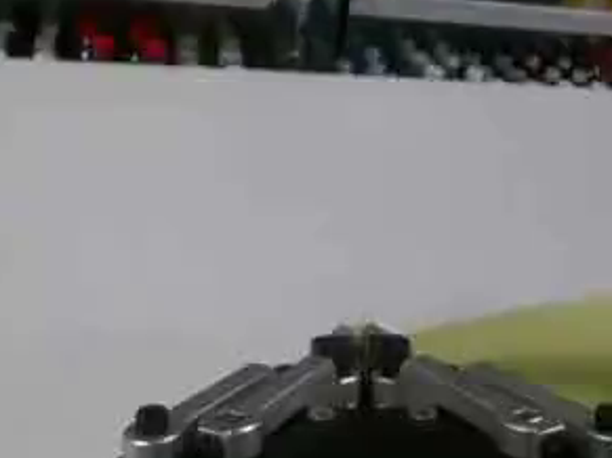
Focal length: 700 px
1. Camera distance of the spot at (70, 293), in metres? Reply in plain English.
The estimated depth of the spot at (70, 293) from the camera is 0.317 m.
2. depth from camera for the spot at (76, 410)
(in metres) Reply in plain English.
The camera is separated from the spot at (76, 410) by 0.266 m.
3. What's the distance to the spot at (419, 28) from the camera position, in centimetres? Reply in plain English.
The depth of the spot at (419, 28) is 132.9 cm.
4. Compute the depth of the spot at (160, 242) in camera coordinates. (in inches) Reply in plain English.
The range from the camera to the spot at (160, 242) is 14.1 in.
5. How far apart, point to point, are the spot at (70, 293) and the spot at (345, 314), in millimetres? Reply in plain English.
The estimated distance from the spot at (345, 314) to the spot at (70, 293) is 127 mm.
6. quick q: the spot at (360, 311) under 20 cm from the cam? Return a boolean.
false
